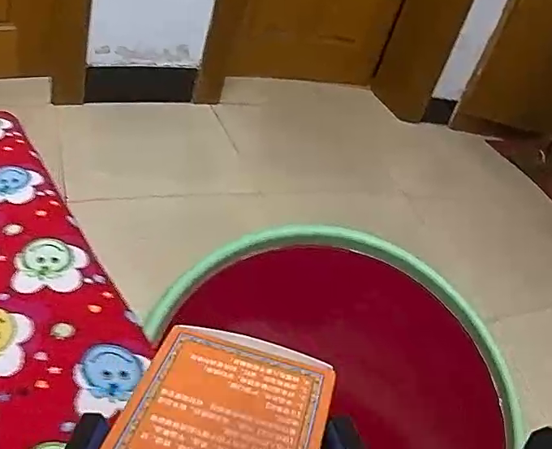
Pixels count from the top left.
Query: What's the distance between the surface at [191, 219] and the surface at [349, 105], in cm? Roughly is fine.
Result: ~102 cm.
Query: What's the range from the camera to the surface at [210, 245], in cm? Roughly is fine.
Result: ~112 cm.
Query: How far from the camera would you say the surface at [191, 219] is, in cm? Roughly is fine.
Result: ~117 cm.
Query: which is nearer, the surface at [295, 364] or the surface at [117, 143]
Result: The surface at [295, 364].
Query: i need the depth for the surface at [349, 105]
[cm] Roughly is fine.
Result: ~194 cm.
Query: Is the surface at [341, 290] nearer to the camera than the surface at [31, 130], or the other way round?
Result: The surface at [341, 290].
